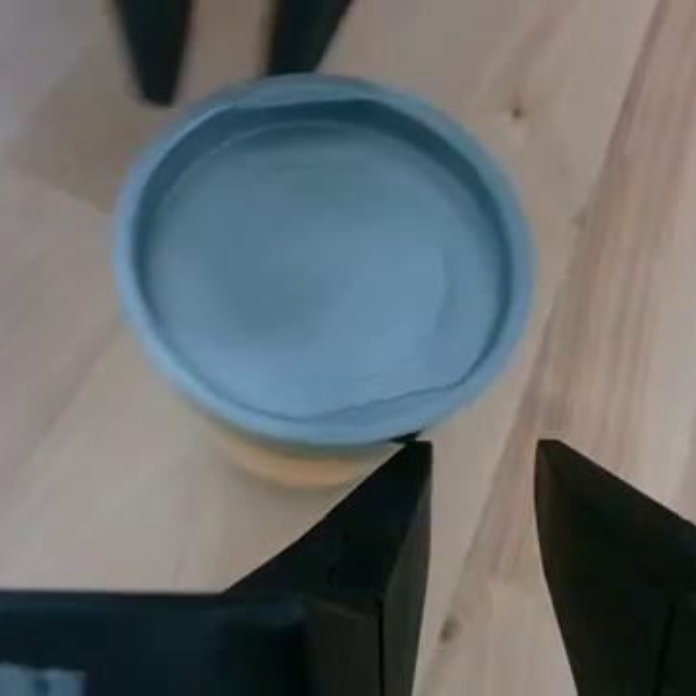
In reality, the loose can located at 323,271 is 2.4 inches wide.
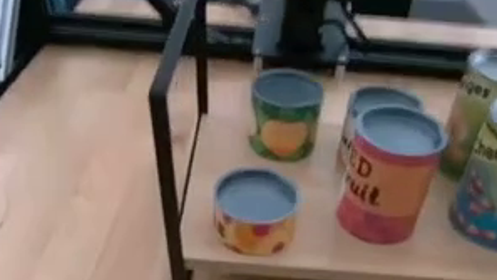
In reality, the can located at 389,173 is 2.3 inches wide.
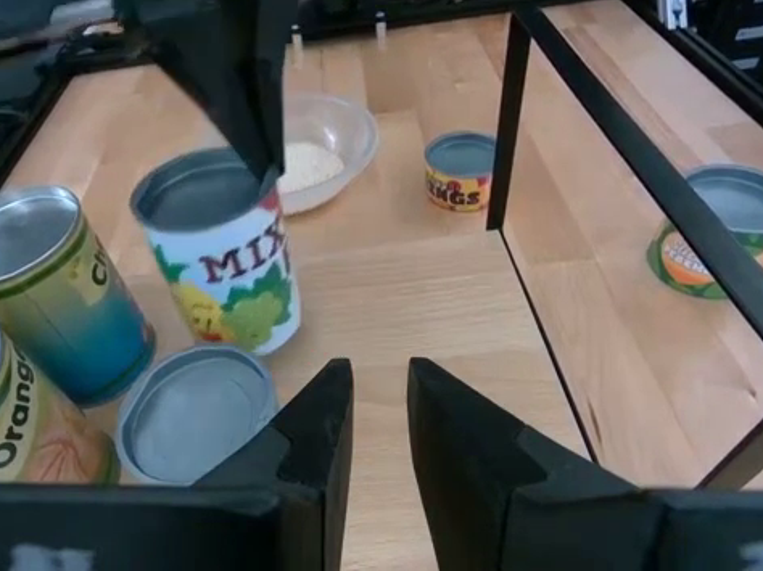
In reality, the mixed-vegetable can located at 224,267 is 2.2 inches wide.
